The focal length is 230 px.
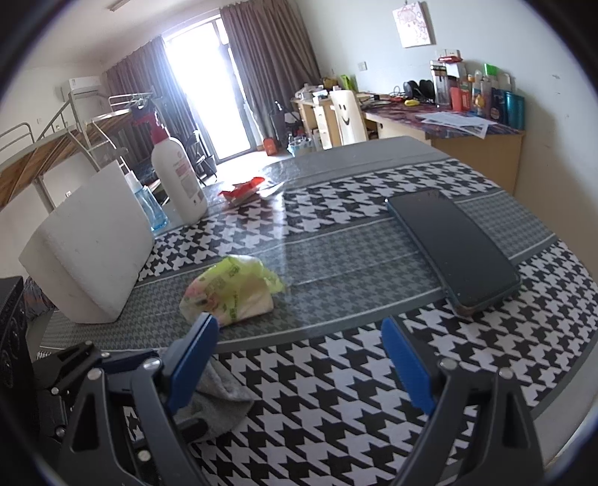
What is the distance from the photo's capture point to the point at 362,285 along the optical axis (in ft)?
0.59

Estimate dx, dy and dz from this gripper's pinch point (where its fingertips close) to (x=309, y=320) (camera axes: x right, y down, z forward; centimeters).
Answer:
(0.6, 1.3, 4.1)

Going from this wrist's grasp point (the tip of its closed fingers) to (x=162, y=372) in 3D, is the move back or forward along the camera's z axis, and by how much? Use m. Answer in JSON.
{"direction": "back", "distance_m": 0.066}

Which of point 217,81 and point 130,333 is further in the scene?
point 217,81

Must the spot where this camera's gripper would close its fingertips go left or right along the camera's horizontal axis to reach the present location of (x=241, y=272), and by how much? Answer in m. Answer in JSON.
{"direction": "left", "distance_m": 0.048}

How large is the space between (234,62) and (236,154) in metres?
1.64

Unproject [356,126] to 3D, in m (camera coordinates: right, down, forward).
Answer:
(0.255, -0.579, 0.894)

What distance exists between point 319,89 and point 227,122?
1725 mm

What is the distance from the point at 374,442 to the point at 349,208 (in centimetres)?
24.2

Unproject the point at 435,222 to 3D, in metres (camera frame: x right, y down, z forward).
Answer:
(0.132, -0.031, 0.193)

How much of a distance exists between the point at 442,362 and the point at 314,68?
12.803ft

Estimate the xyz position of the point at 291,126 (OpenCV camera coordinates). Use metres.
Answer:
(-0.107, -1.729, 2.747)

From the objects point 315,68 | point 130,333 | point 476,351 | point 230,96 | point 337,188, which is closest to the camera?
point 476,351

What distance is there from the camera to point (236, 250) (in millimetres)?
260

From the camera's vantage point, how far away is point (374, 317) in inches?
6.19

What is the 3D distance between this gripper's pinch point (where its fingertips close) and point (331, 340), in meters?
0.04

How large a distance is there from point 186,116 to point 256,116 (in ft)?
3.71

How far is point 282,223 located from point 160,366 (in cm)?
22.9

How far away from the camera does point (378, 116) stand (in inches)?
26.93

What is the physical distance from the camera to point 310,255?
22.4 centimetres

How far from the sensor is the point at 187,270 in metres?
0.26

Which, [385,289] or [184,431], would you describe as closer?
[184,431]

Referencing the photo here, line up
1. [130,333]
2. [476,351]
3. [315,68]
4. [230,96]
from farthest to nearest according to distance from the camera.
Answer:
[230,96]
[315,68]
[130,333]
[476,351]

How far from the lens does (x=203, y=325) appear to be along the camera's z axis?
0.10m

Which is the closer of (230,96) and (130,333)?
(130,333)

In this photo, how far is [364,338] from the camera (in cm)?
14.7

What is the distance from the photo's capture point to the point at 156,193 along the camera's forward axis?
2.61 meters
